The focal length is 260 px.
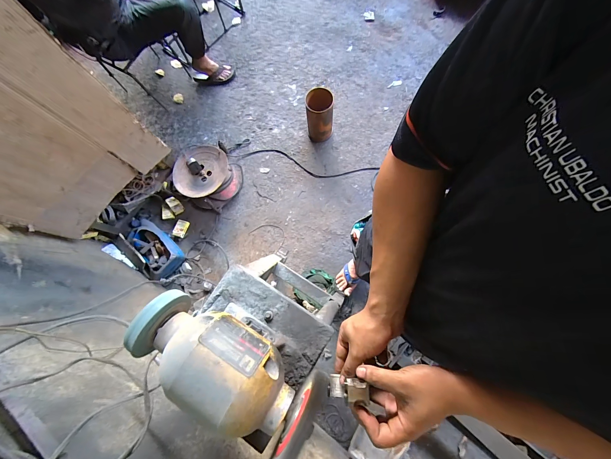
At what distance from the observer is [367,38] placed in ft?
5.500

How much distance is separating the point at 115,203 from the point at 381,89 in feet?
5.197

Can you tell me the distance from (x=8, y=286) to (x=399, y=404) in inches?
39.57

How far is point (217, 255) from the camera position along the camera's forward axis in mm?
1361

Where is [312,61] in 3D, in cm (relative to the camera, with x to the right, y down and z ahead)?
(4.5, -104.6, 161.7)

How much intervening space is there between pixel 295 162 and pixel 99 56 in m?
1.037

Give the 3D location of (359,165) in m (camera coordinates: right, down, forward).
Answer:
(0.305, -0.361, 1.466)

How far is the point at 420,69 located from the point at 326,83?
62.4cm

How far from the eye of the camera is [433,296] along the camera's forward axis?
1.050 feet

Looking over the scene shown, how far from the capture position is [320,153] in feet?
4.804

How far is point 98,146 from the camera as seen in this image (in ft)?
3.084

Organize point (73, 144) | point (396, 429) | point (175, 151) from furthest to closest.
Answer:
point (175, 151) > point (73, 144) > point (396, 429)

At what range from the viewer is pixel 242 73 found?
1.586 m

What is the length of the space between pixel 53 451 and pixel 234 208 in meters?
1.102

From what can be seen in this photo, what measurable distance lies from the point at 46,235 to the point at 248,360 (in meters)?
1.145

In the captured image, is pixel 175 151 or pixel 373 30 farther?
pixel 373 30

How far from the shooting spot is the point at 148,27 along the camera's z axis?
3.743ft

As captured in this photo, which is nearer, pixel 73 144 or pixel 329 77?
pixel 73 144

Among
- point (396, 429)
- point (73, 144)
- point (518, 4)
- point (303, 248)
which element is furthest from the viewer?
point (303, 248)

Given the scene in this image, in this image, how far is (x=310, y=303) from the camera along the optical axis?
1.223 metres

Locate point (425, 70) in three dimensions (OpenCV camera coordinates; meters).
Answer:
(0.777, -1.030, 1.683)

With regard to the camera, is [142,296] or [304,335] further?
[142,296]

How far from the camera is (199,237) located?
1385 mm
